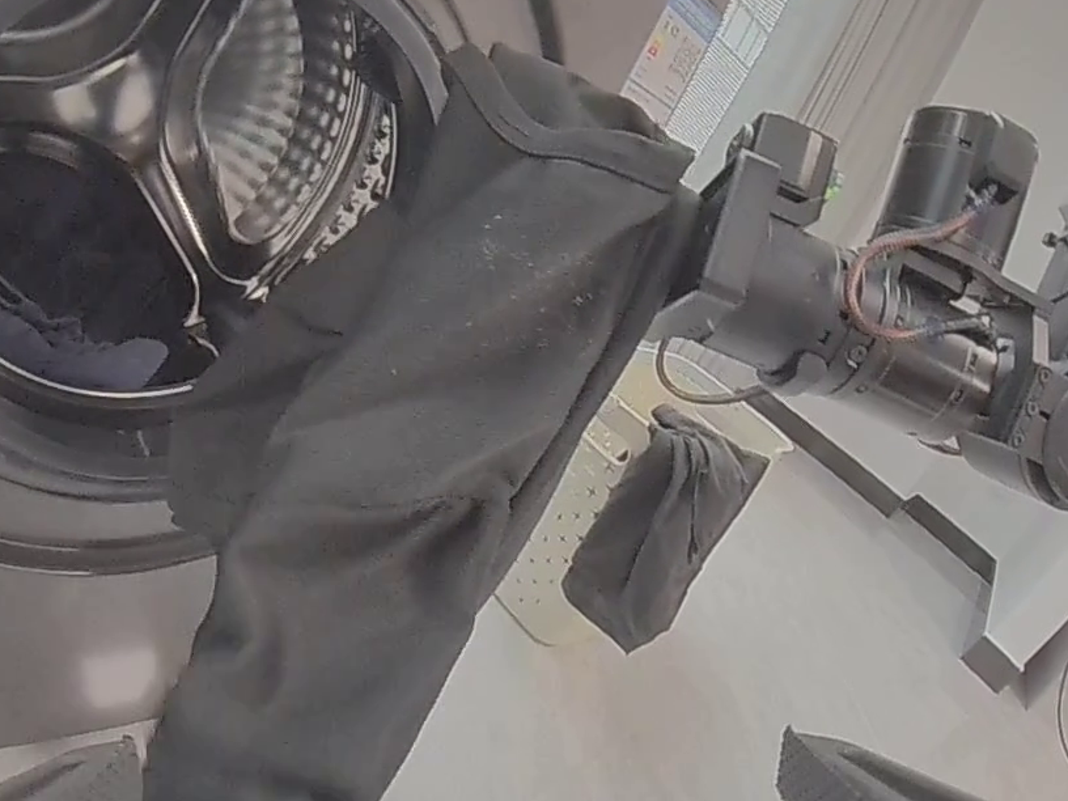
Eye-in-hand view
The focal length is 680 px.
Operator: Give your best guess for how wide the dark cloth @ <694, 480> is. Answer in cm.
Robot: roughly 12.9 centimeters
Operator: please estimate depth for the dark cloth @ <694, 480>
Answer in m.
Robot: roughly 0.701 meters
